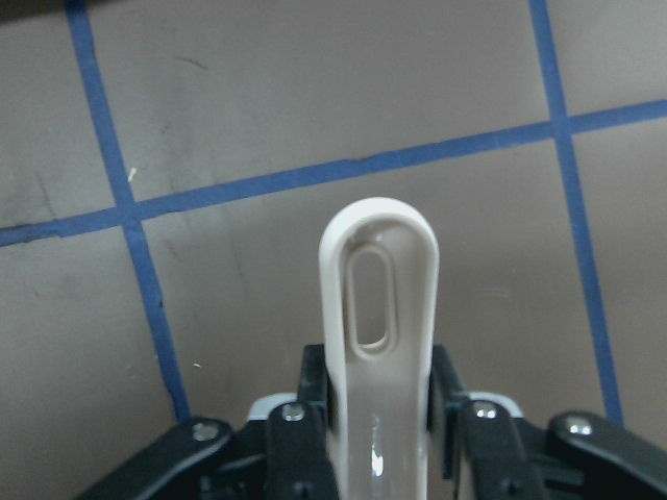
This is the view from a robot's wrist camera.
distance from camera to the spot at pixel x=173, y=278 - 260 millimeters
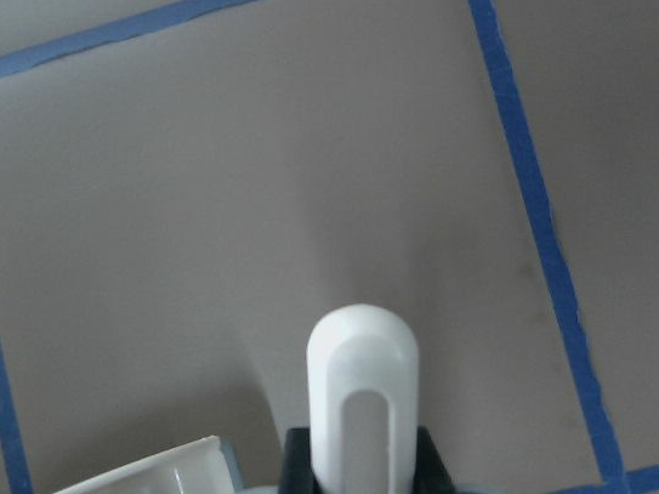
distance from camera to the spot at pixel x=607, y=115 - 235 millimeters
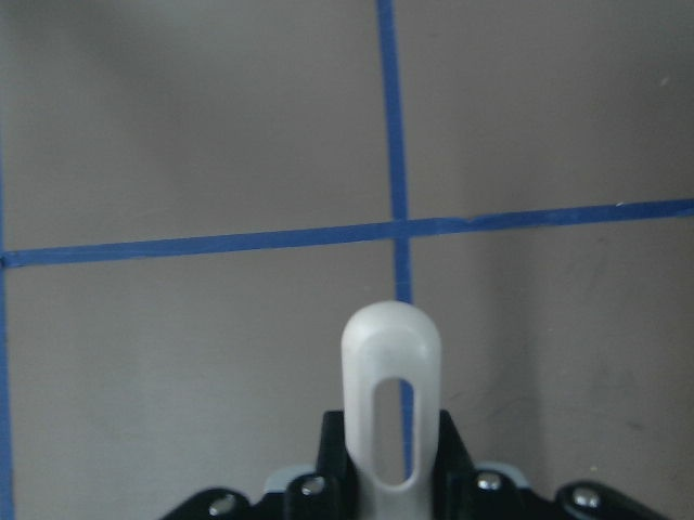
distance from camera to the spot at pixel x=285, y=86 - 300 millimeters
